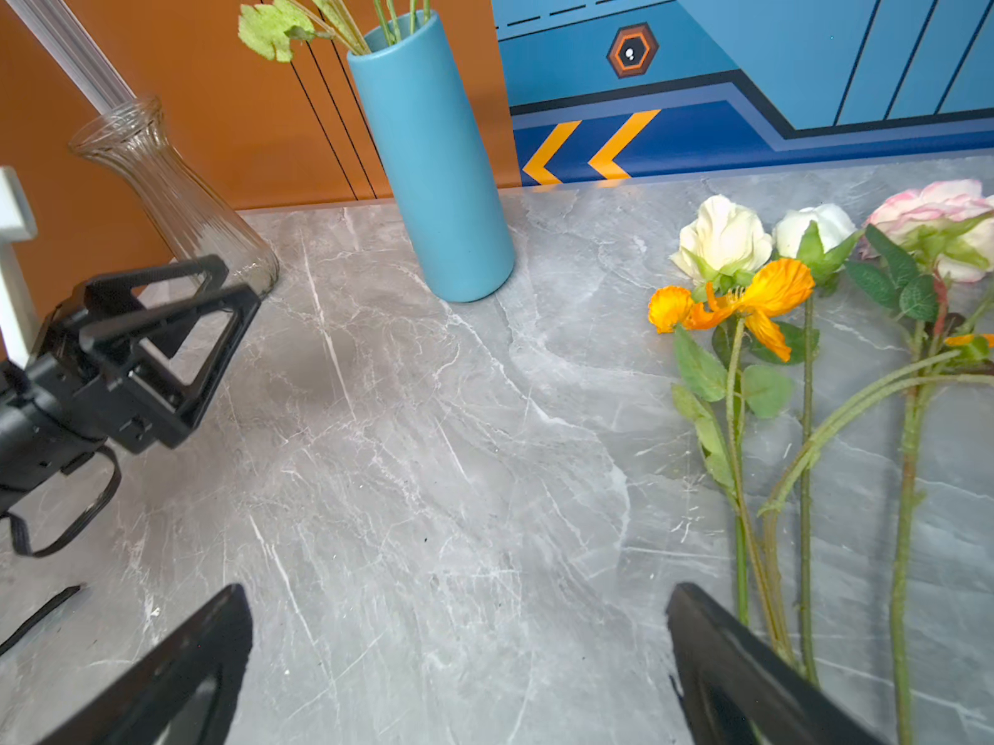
If this picture were rotated 180 degrees, would the orange flower @ (959, 342) end up to the right or left of the blue vase @ (408, 79)?
left

If the image were rotated by two quarter turns, would the big leaf @ (700, 369) sit on the right or left?
left

If a robot sorting these two by position mixed up its rule and ordered them right-to-left instead of left-to-right, which comes first, the blue vase @ (408, 79) or the orange flower @ (959, 342)?
the orange flower

